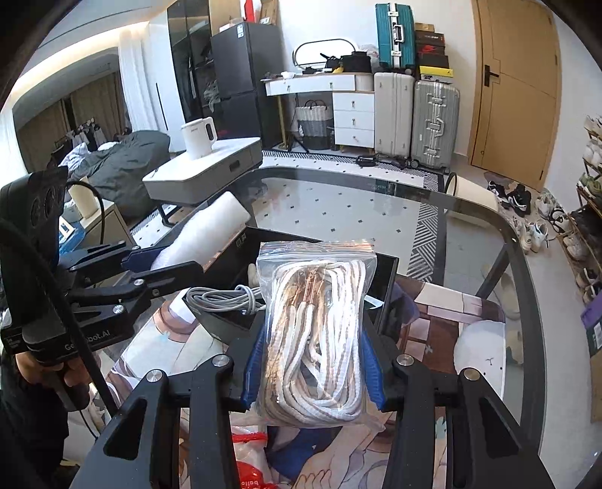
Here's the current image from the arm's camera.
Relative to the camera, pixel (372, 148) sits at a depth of 1773mm.
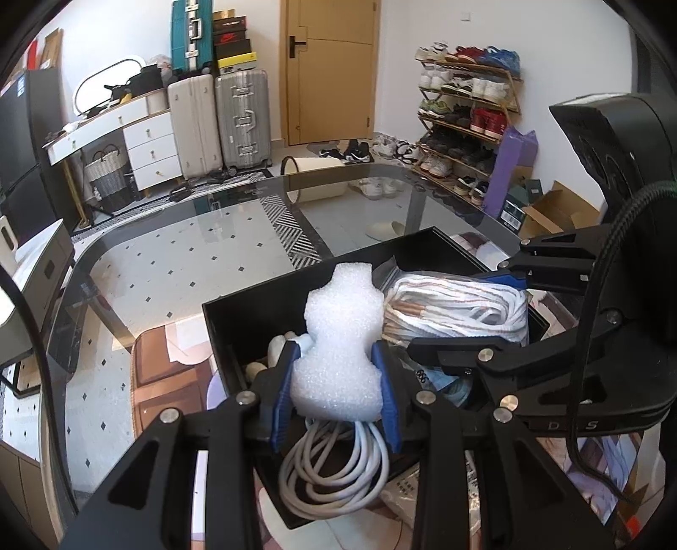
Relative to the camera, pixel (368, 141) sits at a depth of 2263mm.
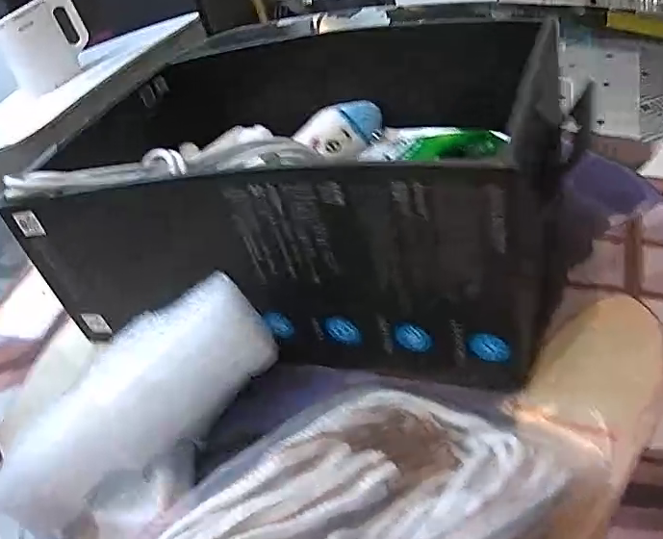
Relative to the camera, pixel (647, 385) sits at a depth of 153mm.
